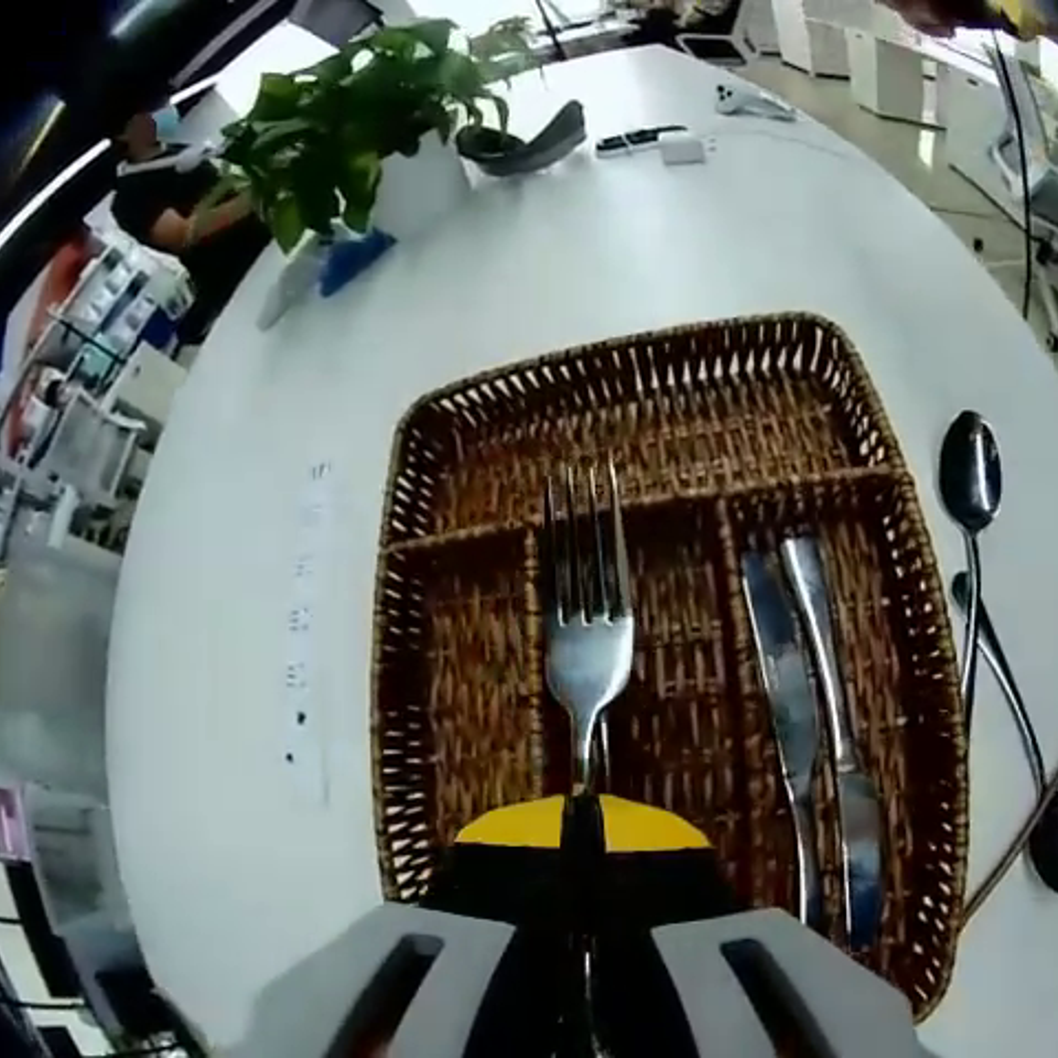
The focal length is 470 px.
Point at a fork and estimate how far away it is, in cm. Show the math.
Pixel: (587, 583)
Edge pixels: (544, 627), (632, 625)
Apparent size = √((632 − 544)² + (627 − 625)²) = 88 px
Physical size ≈ 2.6 cm
Depth = focal length × physical size / apparent size = 470 × 2.6 / 88 = 13.9 cm
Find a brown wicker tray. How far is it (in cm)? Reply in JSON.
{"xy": [743, 428], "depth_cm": 23.4}
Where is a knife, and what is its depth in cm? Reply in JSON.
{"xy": [783, 666], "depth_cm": 19.3}
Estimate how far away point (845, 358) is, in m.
0.19
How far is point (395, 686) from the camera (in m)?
0.21
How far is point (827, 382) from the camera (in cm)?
22.4
